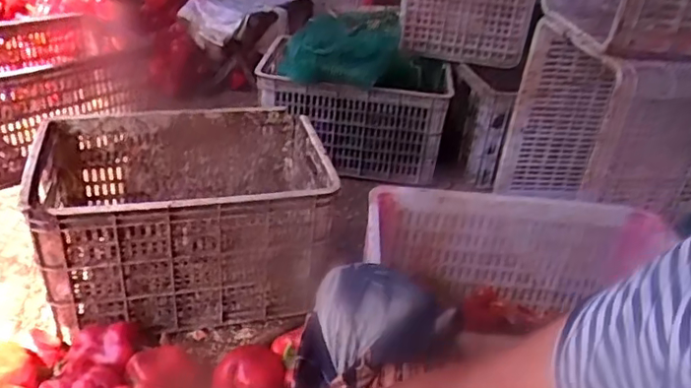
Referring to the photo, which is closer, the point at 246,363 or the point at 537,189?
the point at 246,363

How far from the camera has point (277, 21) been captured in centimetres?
189.0

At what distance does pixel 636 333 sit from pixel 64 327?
0.991m

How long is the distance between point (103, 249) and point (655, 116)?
100.6 cm

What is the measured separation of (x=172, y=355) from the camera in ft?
3.068

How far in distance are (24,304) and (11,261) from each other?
166 mm

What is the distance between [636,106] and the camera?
1.061m

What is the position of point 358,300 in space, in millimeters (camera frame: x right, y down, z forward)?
(13, 101, 549)

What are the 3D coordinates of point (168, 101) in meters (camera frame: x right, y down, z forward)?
(-0.602, -0.314, 1.982)

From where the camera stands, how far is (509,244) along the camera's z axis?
3.619ft

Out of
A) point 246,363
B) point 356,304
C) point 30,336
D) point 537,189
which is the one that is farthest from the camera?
point 537,189

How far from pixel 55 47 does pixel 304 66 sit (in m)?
0.943

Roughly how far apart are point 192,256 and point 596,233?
0.739 meters

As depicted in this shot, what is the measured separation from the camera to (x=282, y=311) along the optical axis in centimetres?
118.7

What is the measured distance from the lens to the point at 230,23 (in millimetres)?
1824

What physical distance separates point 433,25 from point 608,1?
1.537 feet

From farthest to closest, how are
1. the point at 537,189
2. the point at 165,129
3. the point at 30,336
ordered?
the point at 537,189
the point at 165,129
the point at 30,336

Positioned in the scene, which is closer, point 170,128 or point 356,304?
point 356,304

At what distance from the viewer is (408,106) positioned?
152.0 centimetres

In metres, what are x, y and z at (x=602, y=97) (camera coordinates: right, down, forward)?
(0.643, -0.240, 1.453)

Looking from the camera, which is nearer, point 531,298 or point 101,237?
point 101,237

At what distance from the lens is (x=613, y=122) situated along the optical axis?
1.070 metres

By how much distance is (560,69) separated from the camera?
137.6 cm
